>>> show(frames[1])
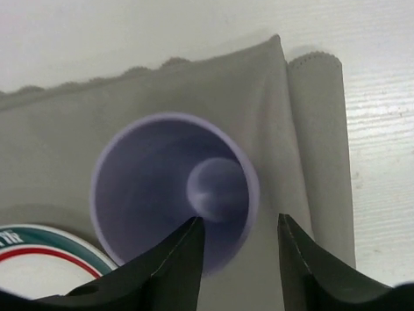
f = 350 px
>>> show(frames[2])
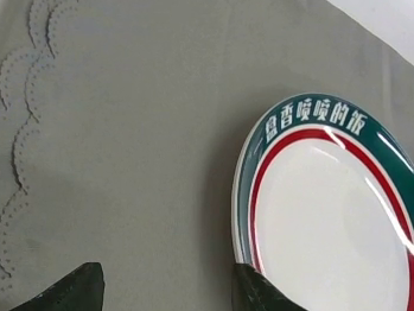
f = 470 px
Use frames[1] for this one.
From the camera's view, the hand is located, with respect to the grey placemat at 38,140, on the right.
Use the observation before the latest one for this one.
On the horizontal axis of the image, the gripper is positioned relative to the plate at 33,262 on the right.
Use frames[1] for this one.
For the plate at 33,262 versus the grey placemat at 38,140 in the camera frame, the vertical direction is down.
